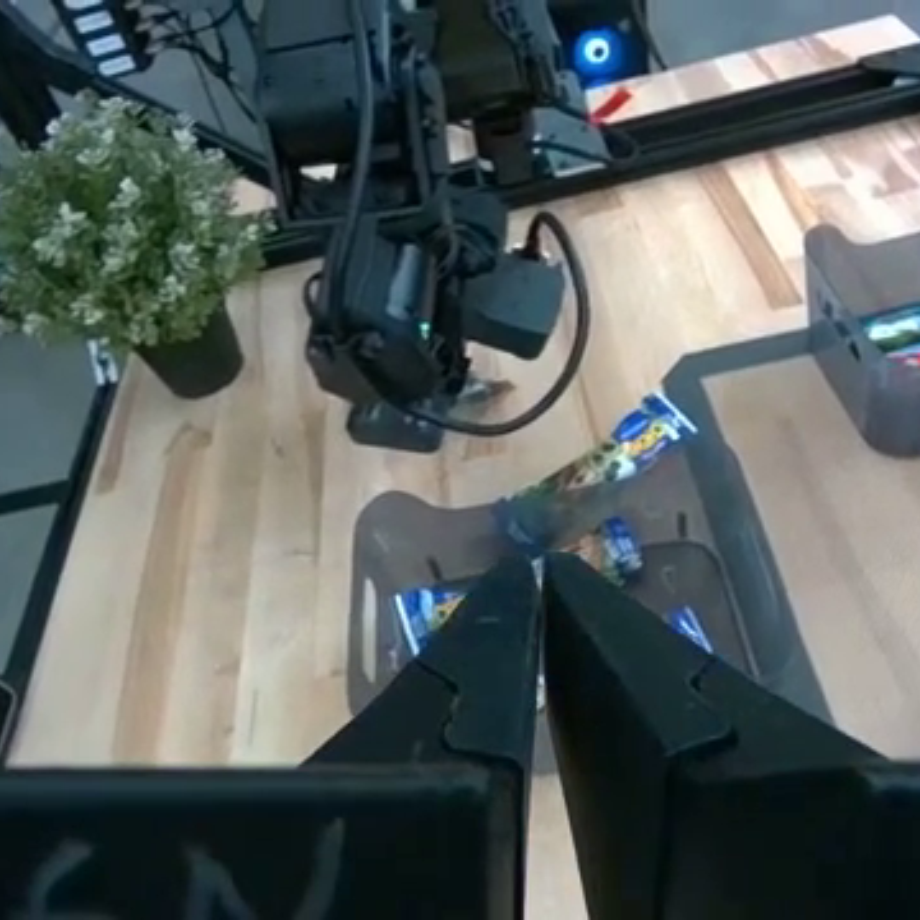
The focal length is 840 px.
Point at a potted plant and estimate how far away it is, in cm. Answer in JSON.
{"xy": [111, 231], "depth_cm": 50.7}
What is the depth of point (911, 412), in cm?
45.2
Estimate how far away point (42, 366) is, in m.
2.228
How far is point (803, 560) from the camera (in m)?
0.451
